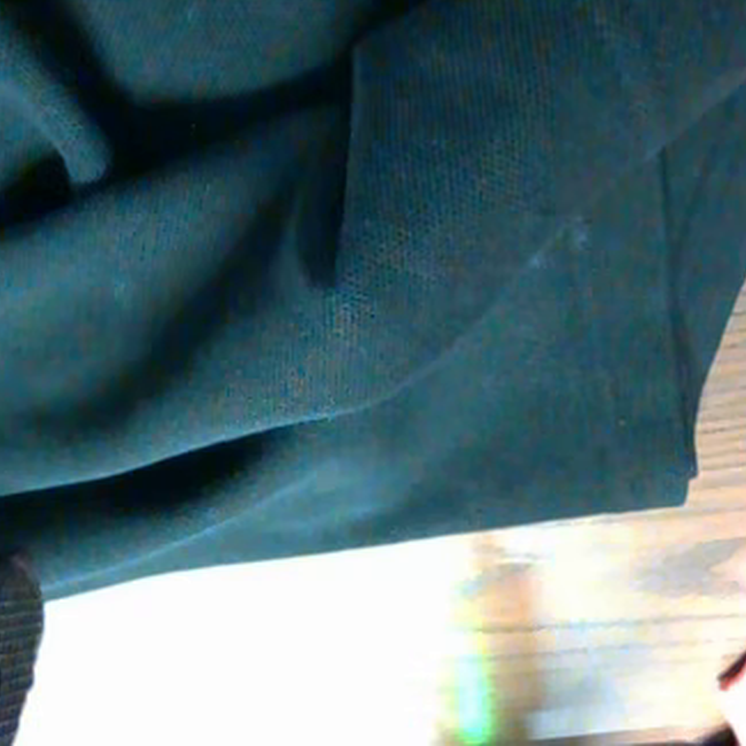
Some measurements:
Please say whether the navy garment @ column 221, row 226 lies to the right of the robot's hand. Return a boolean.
False
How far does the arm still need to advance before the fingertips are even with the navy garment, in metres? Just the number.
0.053
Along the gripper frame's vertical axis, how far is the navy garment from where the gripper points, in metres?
0.034 up
